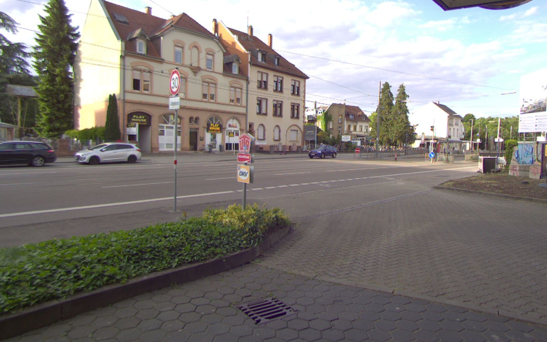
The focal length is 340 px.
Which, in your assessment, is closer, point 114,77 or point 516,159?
point 516,159

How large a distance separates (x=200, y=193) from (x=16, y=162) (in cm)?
1744

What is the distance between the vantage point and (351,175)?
60.1 feet

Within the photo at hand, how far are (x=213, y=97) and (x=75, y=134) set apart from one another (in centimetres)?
1503

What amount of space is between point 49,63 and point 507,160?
4573 centimetres

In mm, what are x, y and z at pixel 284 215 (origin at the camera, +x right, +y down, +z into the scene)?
(251, 919, 7464)

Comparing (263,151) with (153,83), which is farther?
(263,151)

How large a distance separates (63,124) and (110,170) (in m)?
28.5

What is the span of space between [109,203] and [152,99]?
27788mm

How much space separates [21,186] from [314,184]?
1034 cm

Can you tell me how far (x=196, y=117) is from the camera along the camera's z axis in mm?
39650

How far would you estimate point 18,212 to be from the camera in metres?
8.27

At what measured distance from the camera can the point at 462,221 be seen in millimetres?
7348

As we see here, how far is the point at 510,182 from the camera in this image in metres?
12.5

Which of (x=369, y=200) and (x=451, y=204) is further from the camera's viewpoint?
(x=369, y=200)

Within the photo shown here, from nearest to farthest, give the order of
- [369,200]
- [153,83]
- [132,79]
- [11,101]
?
[369,200] < [153,83] < [132,79] < [11,101]

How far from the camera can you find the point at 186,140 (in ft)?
127

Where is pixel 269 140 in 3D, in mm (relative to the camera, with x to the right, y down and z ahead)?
(-509, -4135, 48336)

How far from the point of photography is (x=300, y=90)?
5256 centimetres

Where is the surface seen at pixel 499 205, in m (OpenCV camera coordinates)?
(6.16, 0.89, 9.12)

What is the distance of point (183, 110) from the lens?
125 ft

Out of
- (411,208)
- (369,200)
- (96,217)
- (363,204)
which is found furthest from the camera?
(369,200)

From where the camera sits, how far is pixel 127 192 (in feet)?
37.4
